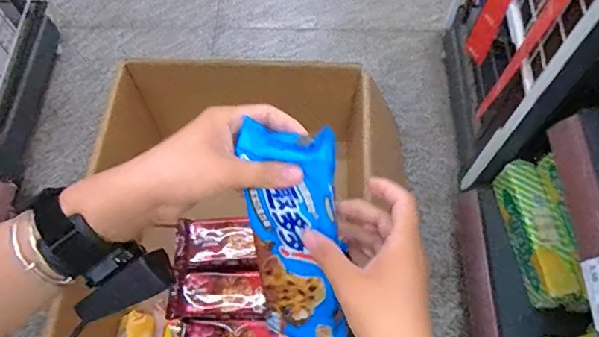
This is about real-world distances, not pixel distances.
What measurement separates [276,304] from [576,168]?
1.511ft

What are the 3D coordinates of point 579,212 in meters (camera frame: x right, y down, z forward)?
(0.374, 0.058, 0.657)

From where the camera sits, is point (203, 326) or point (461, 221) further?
point (461, 221)

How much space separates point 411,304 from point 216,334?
18.86 inches

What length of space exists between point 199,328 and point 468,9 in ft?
2.585

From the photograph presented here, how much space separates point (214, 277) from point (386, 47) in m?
0.747

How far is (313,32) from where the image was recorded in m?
1.235

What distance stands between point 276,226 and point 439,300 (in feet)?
2.143

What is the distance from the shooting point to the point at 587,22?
53.0cm

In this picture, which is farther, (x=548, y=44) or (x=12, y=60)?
(x=12, y=60)

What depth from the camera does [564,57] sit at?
580mm

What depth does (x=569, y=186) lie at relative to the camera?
66.0cm

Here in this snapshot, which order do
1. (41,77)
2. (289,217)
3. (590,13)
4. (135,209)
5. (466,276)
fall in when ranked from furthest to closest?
(41,77), (466,276), (590,13), (289,217), (135,209)

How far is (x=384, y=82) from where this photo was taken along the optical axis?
3.789 ft

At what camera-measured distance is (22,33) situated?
3.411ft

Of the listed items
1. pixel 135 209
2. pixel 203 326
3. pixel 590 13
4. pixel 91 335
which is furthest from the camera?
pixel 91 335

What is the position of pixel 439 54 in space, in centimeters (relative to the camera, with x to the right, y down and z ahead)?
(34.3, -27.8, 119.5)

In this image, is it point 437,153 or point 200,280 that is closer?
point 200,280

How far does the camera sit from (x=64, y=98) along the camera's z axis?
3.830ft

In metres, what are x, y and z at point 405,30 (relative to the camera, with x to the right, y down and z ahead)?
(0.271, -0.350, 1.242)

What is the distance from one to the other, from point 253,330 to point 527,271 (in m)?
0.447

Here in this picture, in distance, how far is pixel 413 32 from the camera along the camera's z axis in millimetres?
1233

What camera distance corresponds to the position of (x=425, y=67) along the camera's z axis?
3.854 feet
